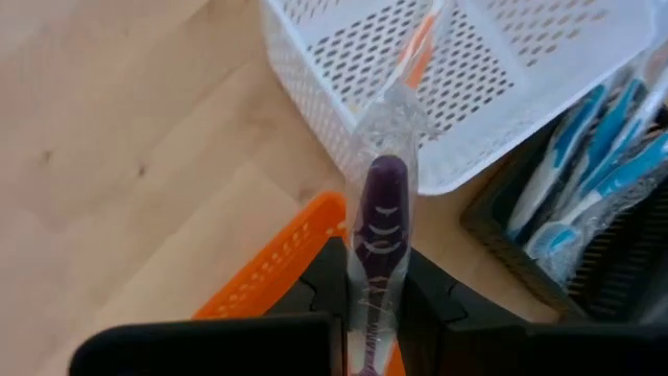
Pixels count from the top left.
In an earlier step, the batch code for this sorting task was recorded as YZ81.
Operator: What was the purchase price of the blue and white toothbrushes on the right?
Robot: The price of the blue and white toothbrushes cannot be determined from the photo.
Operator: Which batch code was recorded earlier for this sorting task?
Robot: The batch code recorded earlier was YZ81.
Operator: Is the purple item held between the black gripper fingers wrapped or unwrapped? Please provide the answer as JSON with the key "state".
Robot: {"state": "wrapped"}
Operator: From the camera, how far is the spot at pixel [641, 190]?
Robot: About 212 mm.
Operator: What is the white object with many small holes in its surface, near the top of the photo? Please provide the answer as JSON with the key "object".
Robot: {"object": "basket"}
Operator: I want the one farther from the camera, the spot at pixel [86, 264] or the spot at pixel [473, 311].
Robot: The spot at pixel [86, 264].
